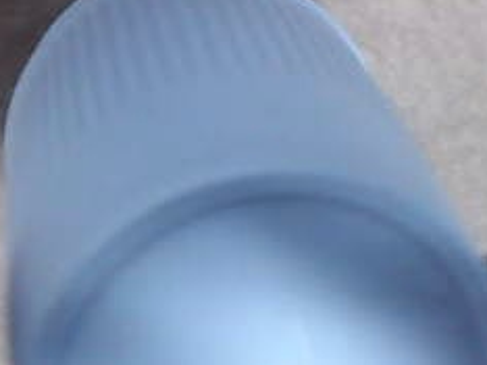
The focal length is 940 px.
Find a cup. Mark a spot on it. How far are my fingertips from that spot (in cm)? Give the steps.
Where the fingertips would meet: pixel (237, 286), depth ≈ 12.3 cm
Cup: pixel (263, 334), depth ≈ 10.1 cm
Ahead = object depth - fingertip depth = 10.1 - 12.3 = -2.2 cm
Right of the fingertips ≈ 0.3 cm
Down from the fingertips ≈ 0.0 cm
Total distance = √(ahead² + right² + down²) = √((-2.2)² + 0.3² + 0.0²) = 2.2 cm
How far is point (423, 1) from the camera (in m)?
0.23
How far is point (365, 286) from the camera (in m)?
0.10
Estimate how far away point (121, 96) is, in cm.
13.4
